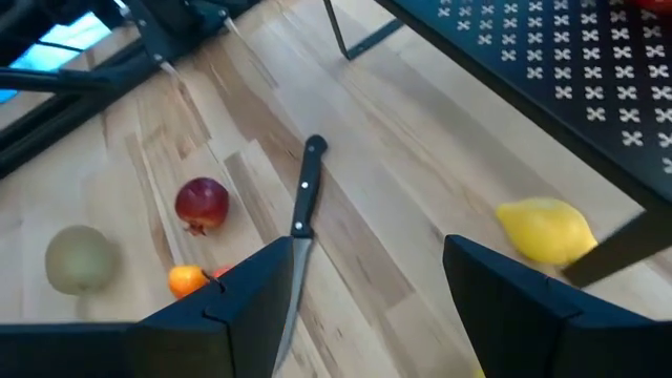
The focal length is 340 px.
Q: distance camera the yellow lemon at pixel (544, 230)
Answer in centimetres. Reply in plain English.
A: Somewhere near 22.4 cm.
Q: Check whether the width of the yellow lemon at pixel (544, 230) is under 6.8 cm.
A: Yes.
